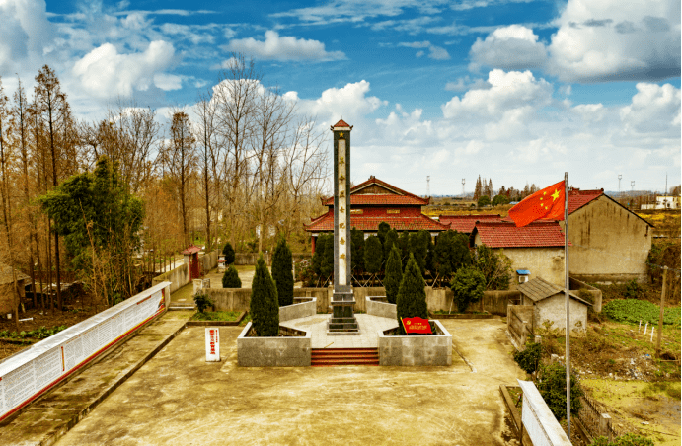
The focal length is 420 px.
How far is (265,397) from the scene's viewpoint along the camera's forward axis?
12.1 metres

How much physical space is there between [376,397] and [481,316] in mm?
10446

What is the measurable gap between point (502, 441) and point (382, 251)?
46.8 ft

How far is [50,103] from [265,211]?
1896cm

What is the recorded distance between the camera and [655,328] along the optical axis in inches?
774

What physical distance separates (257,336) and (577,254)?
857 inches

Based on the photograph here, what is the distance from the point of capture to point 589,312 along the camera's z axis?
21125mm

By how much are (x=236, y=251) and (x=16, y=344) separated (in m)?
23.6

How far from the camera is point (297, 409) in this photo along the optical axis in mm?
11312

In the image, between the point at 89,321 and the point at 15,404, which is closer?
the point at 15,404

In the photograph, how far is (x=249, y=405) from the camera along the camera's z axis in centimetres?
1161

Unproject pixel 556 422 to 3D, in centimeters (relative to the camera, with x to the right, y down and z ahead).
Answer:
(420, 390, 823)

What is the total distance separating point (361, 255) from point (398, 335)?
885cm

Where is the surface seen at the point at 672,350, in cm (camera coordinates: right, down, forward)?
(1310, 505, 1666)

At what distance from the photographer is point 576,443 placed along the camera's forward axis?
9.31 m

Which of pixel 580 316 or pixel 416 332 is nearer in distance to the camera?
pixel 416 332

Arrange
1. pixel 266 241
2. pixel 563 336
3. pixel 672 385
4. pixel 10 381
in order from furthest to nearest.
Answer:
1. pixel 266 241
2. pixel 563 336
3. pixel 672 385
4. pixel 10 381

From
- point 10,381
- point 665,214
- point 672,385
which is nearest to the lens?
point 10,381

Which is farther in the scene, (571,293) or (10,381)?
(571,293)

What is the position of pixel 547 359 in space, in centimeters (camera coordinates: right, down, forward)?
(654, 434, 1338)

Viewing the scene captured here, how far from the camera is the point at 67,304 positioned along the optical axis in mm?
21031

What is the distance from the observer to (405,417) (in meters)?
10.9

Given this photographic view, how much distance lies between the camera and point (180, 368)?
14227mm
